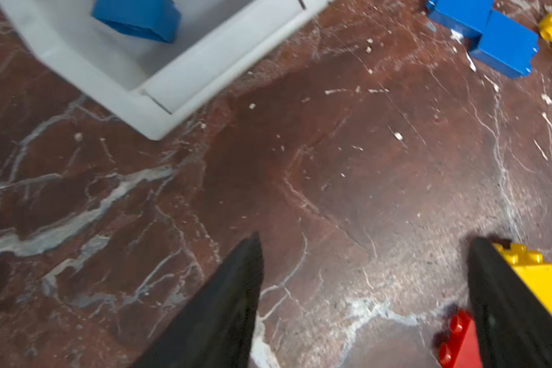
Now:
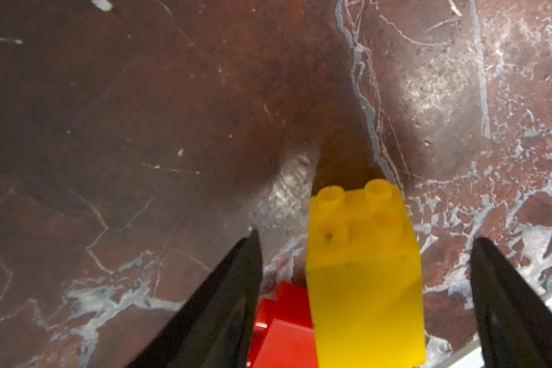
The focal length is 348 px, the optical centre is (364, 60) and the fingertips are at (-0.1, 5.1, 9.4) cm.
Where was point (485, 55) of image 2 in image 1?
out of view
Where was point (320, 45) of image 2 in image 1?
[486, 166]
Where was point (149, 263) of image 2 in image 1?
[392, 284]
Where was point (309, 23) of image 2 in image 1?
[482, 155]
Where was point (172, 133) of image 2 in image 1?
[416, 203]
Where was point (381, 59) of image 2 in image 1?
[513, 176]
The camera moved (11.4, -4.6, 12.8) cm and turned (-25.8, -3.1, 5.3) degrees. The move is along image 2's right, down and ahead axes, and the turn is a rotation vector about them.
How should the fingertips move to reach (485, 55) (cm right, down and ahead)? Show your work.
Same point in image 1: out of view, so can't triangulate
Depth ≈ 12.0 cm
Right of the camera = (x - centre x) * depth / focal length = (485 - 364) * 12.0 / 348 = 4.2 cm
Down from the camera = (y - centre y) * depth / focal length = (55 - 60) * 12.0 / 348 = -0.2 cm
Offset = (right, down, depth) - fingertips = (4.2, -0.2, 12.0) - (-0.1, 5.1, 9.4) = (4.3, -5.3, 2.6) cm
Between the fingers? no
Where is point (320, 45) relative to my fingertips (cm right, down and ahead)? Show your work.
Same point in image 1: (486, 166)
Lens distortion: small
Without the rotation = (486, 166) rotated by (25.8, 3.1, -5.3) degrees = (506, -6)
Parallax in x = 506 - 320 = 186 px
Pixels from centre = 506 - 364 = 142 px
Depth = (focal length * move right - pixels from centre * move ahead) / parallax = (348 * 11.4 - 142 * 12.8) / 186 = (3967.2 - 1817.6) / 186 = 2149.6 / 186 = 11.6 cm
Right of the camera = (x - centre x) * depth / focal length = (320 - 364) * 11.6 / 348 = -1.5 cm
Down from the camera = (y - centre y) * depth / focal length = (45 - 60) * 11.6 / 348 = -0.5 cm
Offset = (right, down, depth) - fingertips = (-1.5, -0.5, 11.6) - (-0.1, 5.1, 9.4) = (-1.4, -5.6, 2.2) cm
Between the fingers? no
